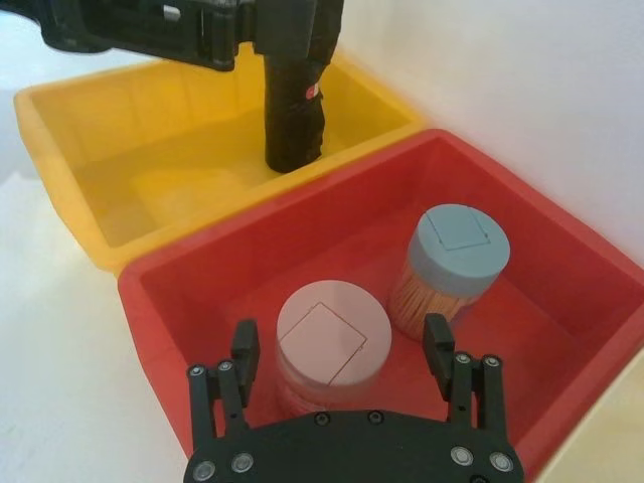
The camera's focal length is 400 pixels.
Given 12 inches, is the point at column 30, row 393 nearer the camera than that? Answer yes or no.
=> yes
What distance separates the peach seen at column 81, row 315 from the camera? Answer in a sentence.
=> The camera can't see the peach from here.
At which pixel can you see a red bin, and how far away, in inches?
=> column 152, row 302, 7.3 inches
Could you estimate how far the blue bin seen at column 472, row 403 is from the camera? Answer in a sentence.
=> I don't see a blue bin.
